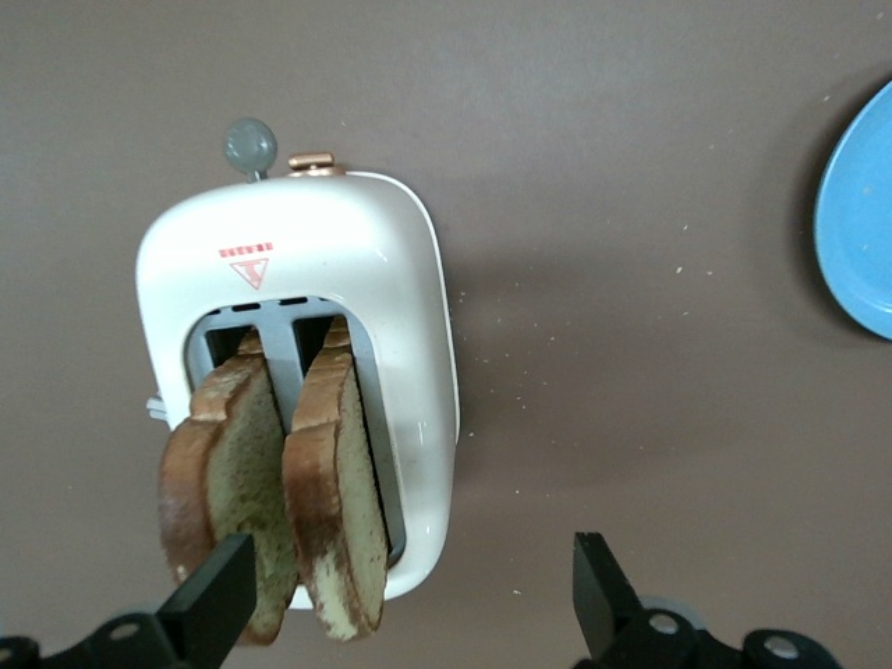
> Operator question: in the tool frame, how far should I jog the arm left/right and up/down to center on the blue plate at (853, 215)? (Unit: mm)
287 mm to the right / 130 mm up
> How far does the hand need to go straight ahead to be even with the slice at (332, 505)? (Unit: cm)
2.4 cm
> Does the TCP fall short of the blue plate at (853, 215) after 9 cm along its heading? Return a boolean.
True
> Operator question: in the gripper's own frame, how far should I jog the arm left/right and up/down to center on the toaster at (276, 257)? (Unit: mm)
65 mm to the left / 92 mm up
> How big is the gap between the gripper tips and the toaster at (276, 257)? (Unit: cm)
13.7 cm
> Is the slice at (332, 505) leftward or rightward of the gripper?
Left
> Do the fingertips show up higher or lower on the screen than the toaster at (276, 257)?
Lower
